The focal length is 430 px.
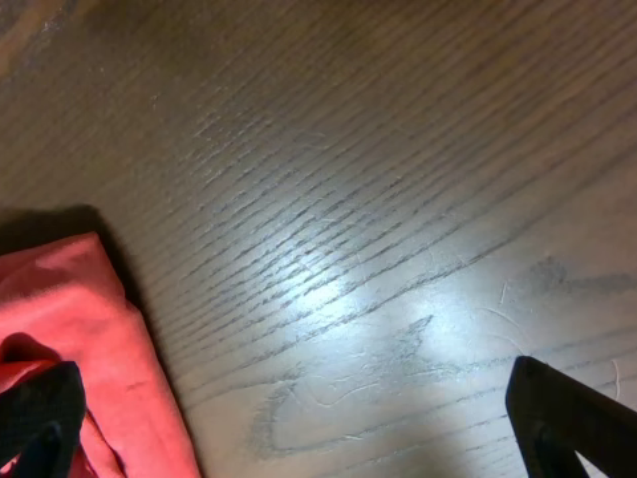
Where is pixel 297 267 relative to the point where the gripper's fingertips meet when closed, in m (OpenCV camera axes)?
(-0.003, -0.022, 0.094)

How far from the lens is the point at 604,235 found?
0.18 meters

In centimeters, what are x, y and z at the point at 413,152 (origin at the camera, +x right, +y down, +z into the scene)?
(3.6, -3.3, 16.7)

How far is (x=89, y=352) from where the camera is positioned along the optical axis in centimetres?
19.5

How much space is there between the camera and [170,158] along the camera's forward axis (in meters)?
0.17

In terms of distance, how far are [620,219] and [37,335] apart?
0.830ft

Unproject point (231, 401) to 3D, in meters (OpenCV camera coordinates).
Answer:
(-0.046, 0.085, 0.224)

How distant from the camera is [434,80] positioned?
0.511 feet

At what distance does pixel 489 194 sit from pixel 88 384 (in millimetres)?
203

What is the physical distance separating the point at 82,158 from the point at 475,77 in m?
0.15

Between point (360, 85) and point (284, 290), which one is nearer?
point (360, 85)

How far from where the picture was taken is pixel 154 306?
199mm

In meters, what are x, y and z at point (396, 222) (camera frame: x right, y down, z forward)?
(0.032, -0.007, 0.180)

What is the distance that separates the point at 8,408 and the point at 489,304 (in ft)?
0.59

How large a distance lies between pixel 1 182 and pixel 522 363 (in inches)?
7.92

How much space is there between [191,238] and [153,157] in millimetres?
37

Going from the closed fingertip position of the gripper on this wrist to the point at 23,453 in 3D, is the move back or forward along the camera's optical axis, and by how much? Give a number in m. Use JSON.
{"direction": "back", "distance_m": 0.017}

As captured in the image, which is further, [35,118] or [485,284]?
[485,284]

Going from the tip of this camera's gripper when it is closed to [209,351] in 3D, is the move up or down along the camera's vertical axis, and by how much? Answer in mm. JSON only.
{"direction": "down", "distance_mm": 21}

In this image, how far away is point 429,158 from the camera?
0.551ft

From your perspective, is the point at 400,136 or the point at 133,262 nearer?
the point at 400,136

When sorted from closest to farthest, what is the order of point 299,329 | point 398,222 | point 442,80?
1. point 442,80
2. point 398,222
3. point 299,329

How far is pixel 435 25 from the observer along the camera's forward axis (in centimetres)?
14.8

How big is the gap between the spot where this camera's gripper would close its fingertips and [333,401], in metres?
0.14

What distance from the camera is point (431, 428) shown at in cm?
22.9

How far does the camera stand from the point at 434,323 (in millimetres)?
201

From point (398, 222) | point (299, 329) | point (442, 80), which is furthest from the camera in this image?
point (299, 329)
